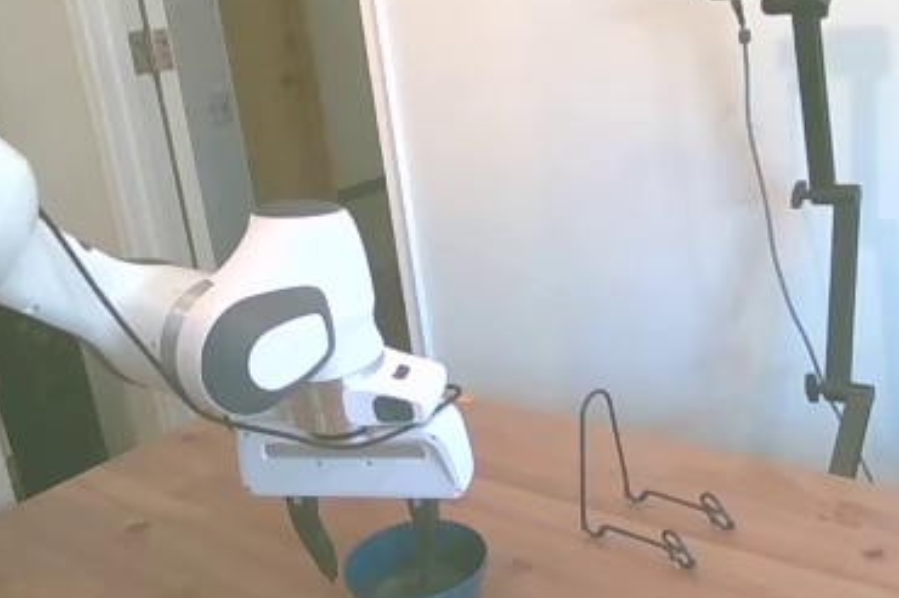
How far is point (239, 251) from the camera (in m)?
0.686
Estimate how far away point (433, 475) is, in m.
0.765
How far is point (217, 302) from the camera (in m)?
0.647
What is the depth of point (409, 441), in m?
0.762
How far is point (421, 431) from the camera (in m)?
0.742
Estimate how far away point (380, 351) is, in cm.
75.3
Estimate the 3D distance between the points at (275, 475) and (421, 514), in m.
0.127
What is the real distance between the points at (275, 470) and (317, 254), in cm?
21.7
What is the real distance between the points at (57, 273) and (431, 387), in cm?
28.6
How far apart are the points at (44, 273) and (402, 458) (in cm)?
30.5
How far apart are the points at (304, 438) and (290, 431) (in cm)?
1.4
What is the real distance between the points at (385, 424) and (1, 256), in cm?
32.5
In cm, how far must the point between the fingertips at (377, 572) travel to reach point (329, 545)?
4.9
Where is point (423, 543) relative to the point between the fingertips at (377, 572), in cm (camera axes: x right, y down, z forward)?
4.2, -3.7, -3.9
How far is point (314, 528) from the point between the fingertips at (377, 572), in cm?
7.1
